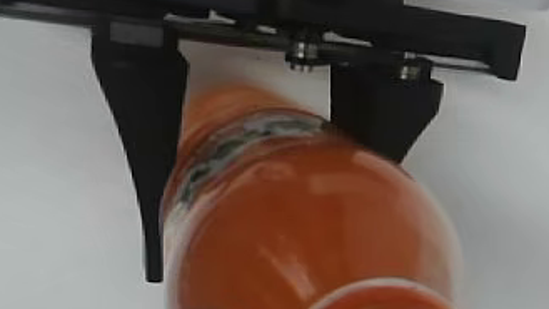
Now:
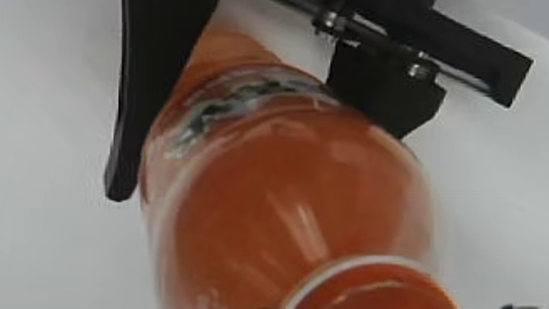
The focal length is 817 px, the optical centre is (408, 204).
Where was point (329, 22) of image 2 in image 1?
[300, 53]
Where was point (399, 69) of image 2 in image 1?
[389, 76]
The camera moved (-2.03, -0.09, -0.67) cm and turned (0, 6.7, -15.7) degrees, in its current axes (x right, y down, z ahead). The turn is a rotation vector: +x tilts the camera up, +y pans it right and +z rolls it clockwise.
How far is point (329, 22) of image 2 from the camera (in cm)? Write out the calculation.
In image 1: (300, 53)
Lens distortion: small
Corrected for the turn = (300, 53) rotated by (0, -6.7, 15.7) degrees = (248, 13)
Shift in x = 248 - 329 = -81 px
Pixels from centre = 248 - 408 = -160 px
Depth = (focal length * move right - pixels from centre * move ahead) / shift = (817 * (-2.03) - (-160) * (-0.67)) / (-81) = (-1658.51 - 107.2) / (-81) = -1765.71 / (-81) = 21.8 cm
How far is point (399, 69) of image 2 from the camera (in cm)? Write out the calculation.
In image 1: (389, 76)
Lens distortion: small
Corrected for the turn = (389, 76) rotated by (0, -6.7, 15.7) degrees = (330, 62)
Shift in x = 330 - 399 = -69 px
Pixels from centre = 330 - 408 = -78 px
Depth = (focal length * move right - pixels from centre * move ahead) / shift = (817 * (-2.03) - (-78) * (-0.67)) / (-69) = (-1658.51 - 52.26) / (-69) = -1710.77 / (-69) = 24.8 cm
